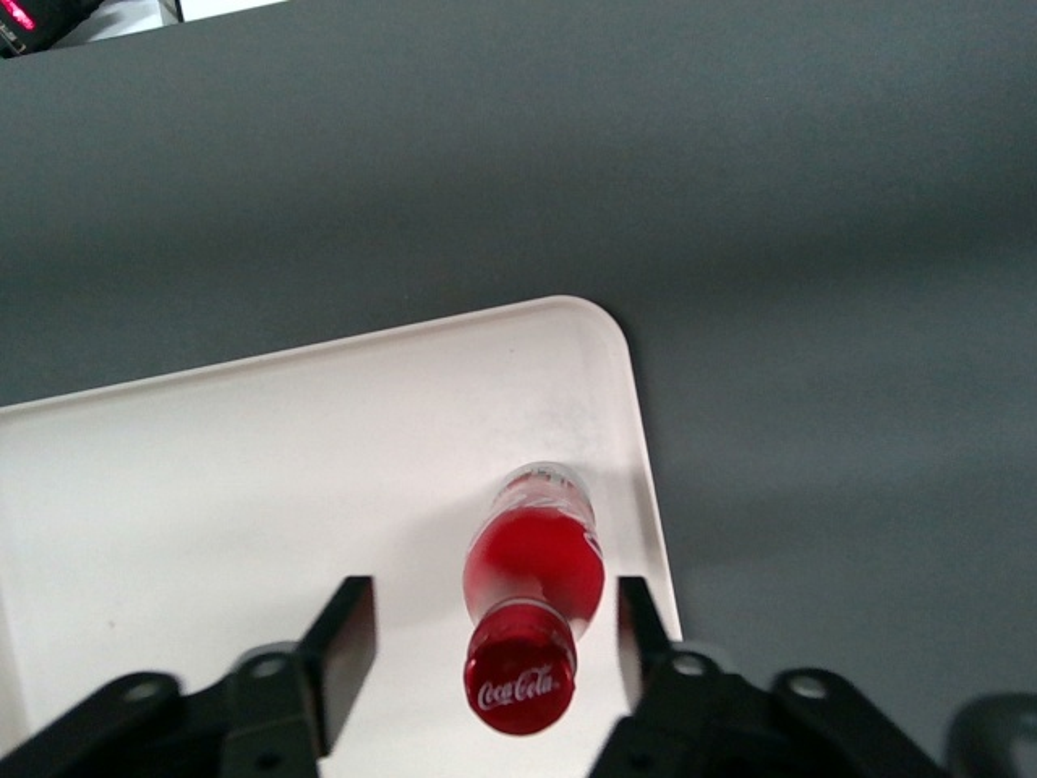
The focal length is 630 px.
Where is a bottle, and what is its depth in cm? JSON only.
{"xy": [535, 568], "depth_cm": 20.3}
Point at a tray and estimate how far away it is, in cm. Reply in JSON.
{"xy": [185, 511], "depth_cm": 33.7}
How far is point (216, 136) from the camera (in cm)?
33.0
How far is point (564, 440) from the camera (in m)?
0.33
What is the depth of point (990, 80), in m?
0.32
